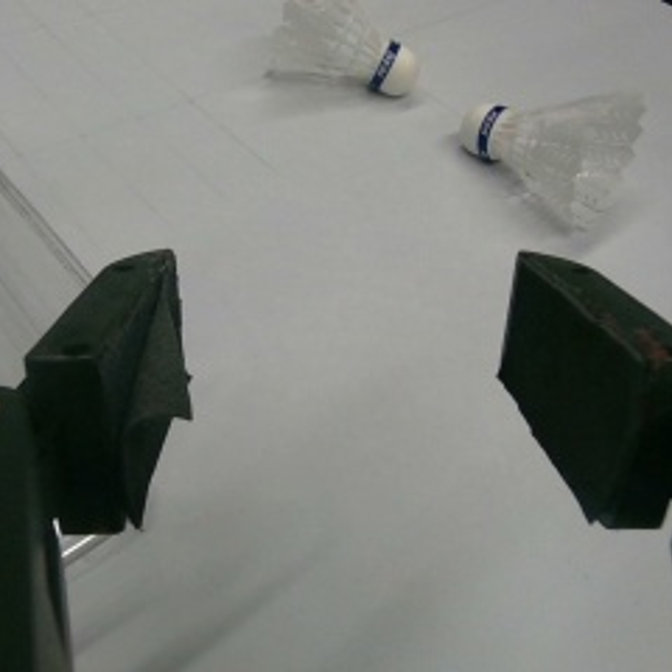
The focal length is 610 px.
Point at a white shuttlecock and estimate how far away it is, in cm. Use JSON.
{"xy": [329, 40], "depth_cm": 31.1}
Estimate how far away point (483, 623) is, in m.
0.172
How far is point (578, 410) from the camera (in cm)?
9.1
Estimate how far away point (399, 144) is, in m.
0.315
